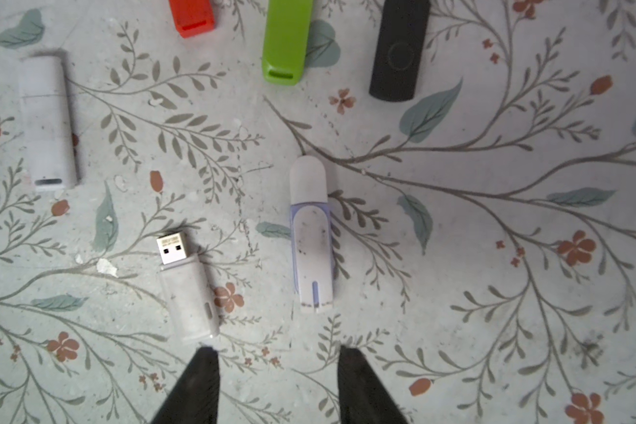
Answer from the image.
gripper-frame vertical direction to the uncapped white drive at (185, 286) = down
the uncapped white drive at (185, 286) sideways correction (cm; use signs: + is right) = -4.4
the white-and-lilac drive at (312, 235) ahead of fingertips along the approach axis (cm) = 5.9
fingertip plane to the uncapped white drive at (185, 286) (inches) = 2.1
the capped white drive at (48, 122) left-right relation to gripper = left
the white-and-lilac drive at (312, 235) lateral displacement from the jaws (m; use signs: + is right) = 0.014
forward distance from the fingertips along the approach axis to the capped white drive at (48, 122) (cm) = 8.4
